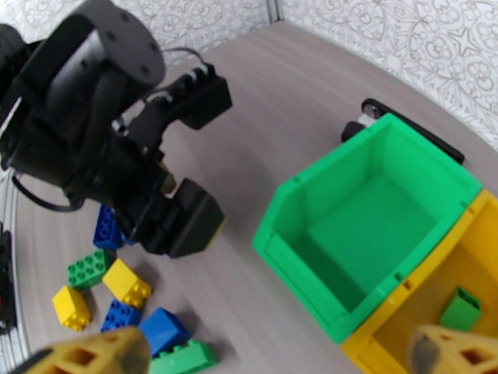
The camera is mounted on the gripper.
For the green lego at pixel (86, 272) to end up at the yellow container at pixel (489, 256), does it shift right or left?
[A] left
[B] right
B
Imagine sliding the small green plastic brick at pixel (461, 312) to where the yellow container at pixel (489, 256) is: how far left/right, up/down and forward/back does it go, by the camera's axes?
[A] 2 inches left; 2 inches down; 1 inch forward
[B] 2 inches right; 2 inches down; 1 inch forward
[C] 2 inches right; 2 inches up; 1 inch forward
[D] 2 inches left; 2 inches up; 1 inch forward
C
